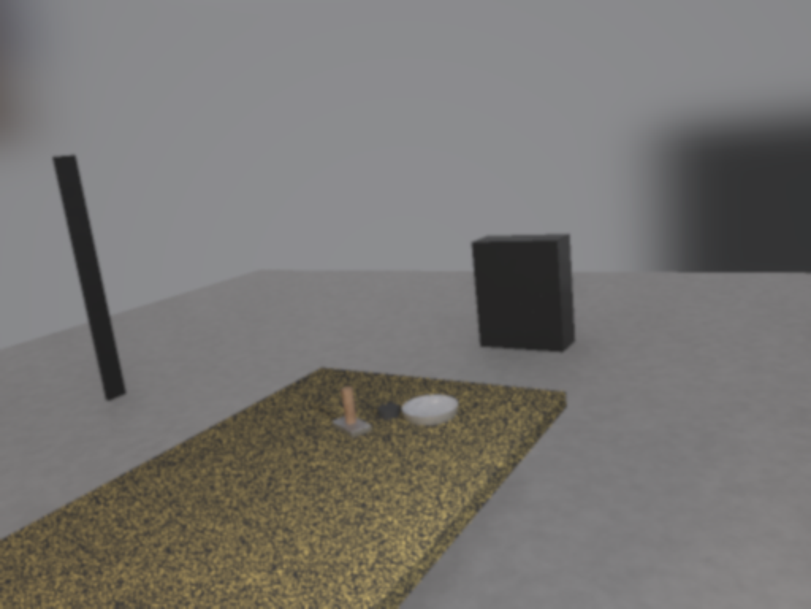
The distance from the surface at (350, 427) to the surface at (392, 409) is 0.074m.
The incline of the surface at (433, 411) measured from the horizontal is 5°.
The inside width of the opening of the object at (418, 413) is 0.085m.
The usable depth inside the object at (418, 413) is 0.011m.
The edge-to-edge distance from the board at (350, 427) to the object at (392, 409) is 0.034m.
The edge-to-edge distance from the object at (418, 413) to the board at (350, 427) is 0.056m.
